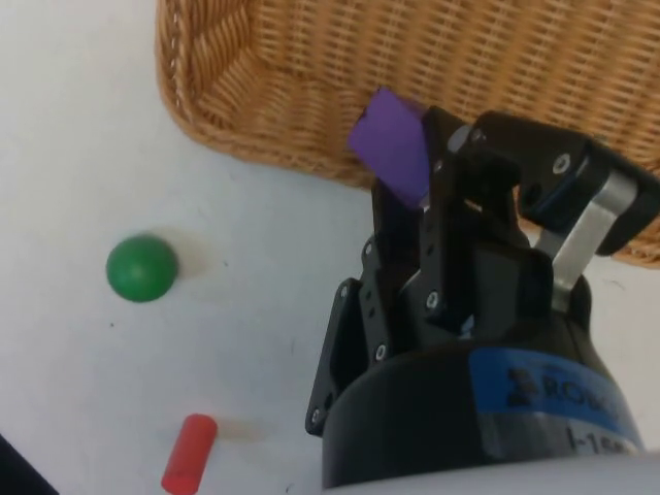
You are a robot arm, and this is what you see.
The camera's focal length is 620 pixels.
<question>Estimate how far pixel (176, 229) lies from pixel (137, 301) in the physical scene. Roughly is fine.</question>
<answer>54 millimetres</answer>
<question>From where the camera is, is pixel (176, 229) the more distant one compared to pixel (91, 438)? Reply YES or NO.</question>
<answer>NO</answer>
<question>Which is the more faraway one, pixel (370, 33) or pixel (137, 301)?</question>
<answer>Pixel (137, 301)</answer>
